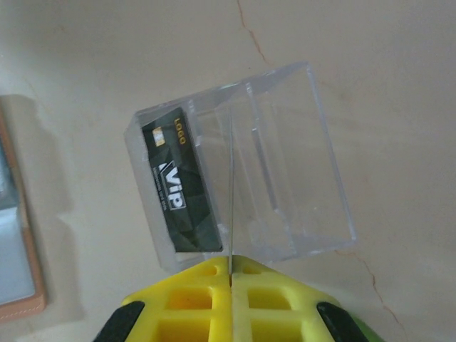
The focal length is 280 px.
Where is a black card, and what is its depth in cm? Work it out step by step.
Position in the image: (178, 177)
Opposite edges: (161, 117), (198, 251)
Size in pixels = sqrt((198 - 161)^2 + (251 - 117)^2) = 139 px
Actual size: about 8.4 cm
Distance = focal length * actual size / size in pixels = 280 * 8.4 / 139 = 16.9 cm
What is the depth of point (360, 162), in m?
0.22
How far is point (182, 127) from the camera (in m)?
0.16
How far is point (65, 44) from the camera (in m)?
0.20
